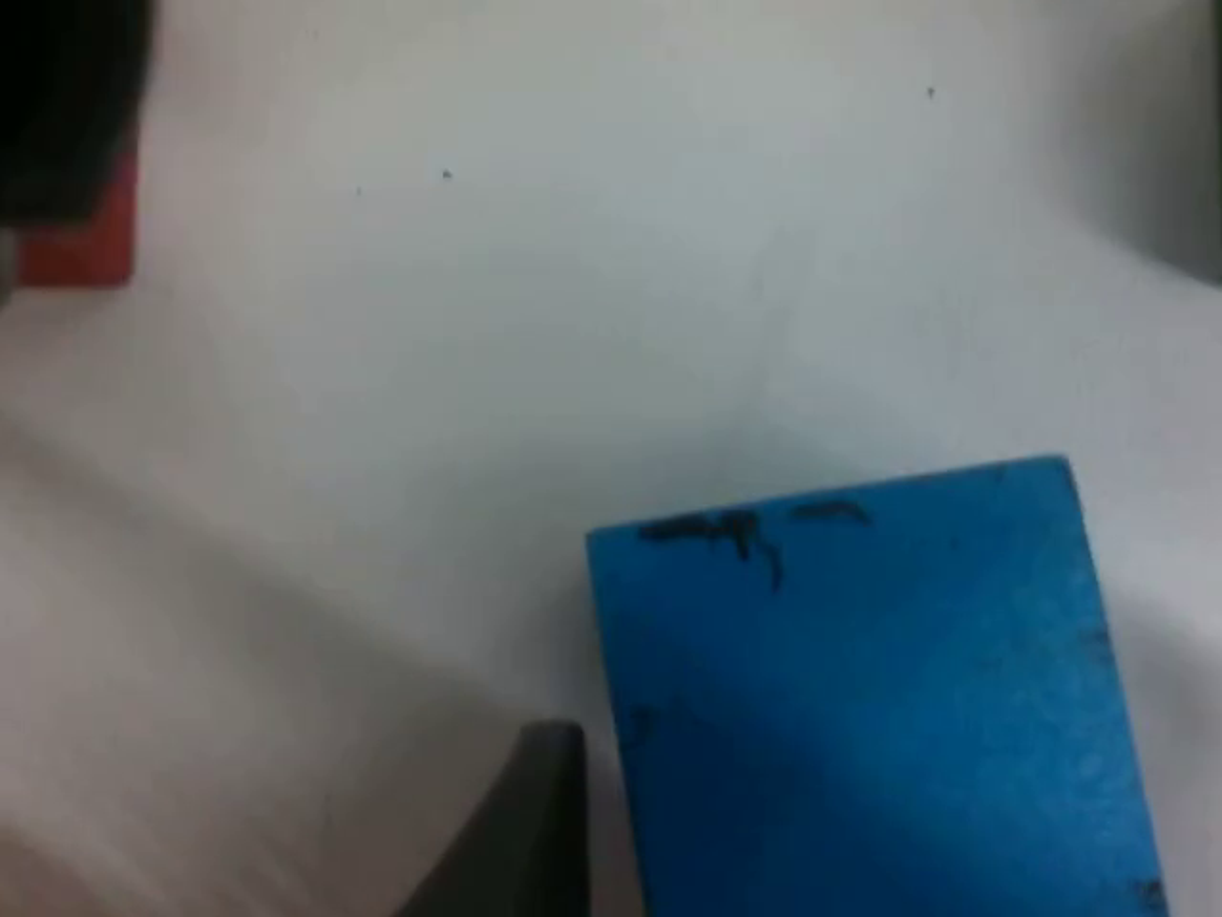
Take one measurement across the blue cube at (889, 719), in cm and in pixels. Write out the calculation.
Real size ≈ 4.8 cm
Edge pixels: (621, 762), (1119, 684)
Size in the image = √((1119 − 621)² + (762 − 684)²) = 504 px
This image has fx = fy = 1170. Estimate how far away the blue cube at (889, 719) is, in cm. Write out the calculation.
Distance = focal length × real size ÷ size in the image = 1170 × 4.8 ÷ 504 = 11.1 cm
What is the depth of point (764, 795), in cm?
11.1
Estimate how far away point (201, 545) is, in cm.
16.7
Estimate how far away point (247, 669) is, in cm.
16.5
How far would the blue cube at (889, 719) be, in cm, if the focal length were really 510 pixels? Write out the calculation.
Distance = focal length × real size ÷ size in the image = 510 × 4.8 ÷ 504 = 4.9 cm
